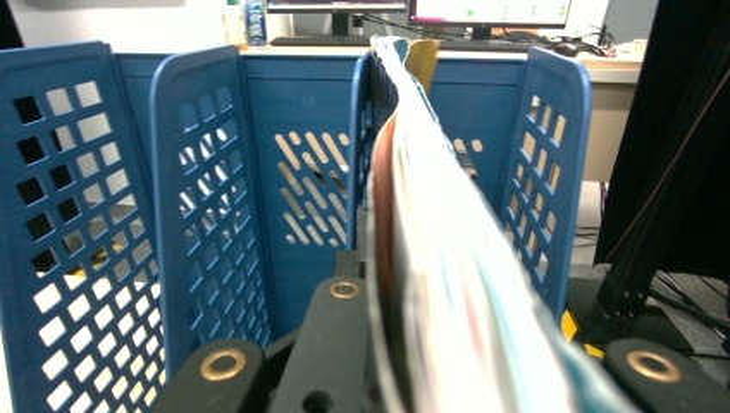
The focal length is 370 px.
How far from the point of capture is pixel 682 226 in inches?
40.99

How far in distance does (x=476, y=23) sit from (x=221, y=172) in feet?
5.010

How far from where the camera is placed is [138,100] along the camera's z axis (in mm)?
238

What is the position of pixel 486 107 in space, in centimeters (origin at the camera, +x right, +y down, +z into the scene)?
(7.0, -5.7, 21.3)

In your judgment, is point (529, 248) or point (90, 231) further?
point (90, 231)

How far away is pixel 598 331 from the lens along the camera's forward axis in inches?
44.94

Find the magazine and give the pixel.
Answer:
(431, 224)

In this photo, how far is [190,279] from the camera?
0.612 feet

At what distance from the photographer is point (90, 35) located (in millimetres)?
1348

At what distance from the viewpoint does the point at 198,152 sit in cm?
18.3

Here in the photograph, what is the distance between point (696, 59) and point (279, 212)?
3.687ft

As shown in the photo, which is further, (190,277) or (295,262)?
(295,262)

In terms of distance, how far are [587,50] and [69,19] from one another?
1842mm

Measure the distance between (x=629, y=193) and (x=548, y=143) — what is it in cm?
115.2

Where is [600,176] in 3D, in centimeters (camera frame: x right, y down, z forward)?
(84.4, -11.1, 132.3)

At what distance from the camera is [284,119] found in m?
0.234

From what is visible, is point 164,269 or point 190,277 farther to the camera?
point 190,277

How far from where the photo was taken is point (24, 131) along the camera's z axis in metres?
0.179
